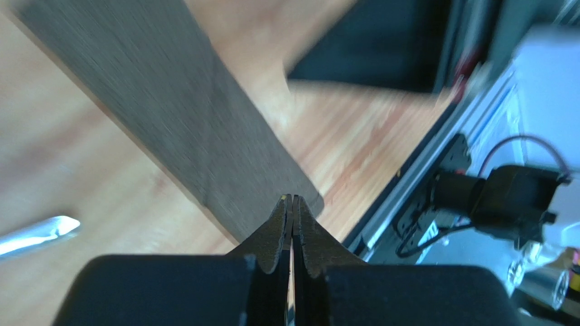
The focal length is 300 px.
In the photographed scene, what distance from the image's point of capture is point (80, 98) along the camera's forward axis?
0.191 metres

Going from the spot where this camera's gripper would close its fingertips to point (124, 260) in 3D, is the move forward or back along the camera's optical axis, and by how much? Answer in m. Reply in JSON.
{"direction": "back", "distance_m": 0.116}

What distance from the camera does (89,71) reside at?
19.1 centimetres

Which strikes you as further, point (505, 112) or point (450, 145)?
point (505, 112)

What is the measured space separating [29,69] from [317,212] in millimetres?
263

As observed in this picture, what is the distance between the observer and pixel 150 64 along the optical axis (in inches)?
8.28

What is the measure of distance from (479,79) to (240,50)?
181mm

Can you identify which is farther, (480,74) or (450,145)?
(450,145)

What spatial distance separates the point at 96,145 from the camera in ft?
0.655

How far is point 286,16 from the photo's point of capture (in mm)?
265

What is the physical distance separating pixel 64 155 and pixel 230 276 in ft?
0.705

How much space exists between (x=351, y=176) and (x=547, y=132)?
1.682 feet

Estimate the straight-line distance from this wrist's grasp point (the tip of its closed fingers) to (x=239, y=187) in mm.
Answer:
128

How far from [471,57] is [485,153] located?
0.483m

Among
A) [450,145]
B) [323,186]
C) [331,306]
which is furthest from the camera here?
[450,145]

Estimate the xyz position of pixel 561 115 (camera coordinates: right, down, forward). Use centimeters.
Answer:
(50.4, -9.5, 54.8)

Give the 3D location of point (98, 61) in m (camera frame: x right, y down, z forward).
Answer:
(-0.129, -0.069, 0.193)

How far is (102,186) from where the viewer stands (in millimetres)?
206

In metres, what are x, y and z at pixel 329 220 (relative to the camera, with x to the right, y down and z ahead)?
(0.041, 0.063, 0.341)

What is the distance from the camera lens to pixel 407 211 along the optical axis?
1.343ft

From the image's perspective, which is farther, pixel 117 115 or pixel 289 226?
pixel 117 115

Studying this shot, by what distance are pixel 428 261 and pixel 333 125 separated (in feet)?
1.018

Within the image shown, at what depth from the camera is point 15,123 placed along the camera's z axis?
0.175 metres

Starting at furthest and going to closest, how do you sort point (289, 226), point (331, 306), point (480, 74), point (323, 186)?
point (323, 186) > point (480, 74) > point (289, 226) > point (331, 306)

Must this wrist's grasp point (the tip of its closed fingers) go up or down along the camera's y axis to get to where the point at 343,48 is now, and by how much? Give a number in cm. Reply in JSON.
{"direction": "up", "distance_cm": 8.0}

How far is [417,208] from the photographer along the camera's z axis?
1.395 feet

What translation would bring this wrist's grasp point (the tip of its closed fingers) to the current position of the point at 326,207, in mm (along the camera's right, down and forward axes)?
(38, 28, 185)
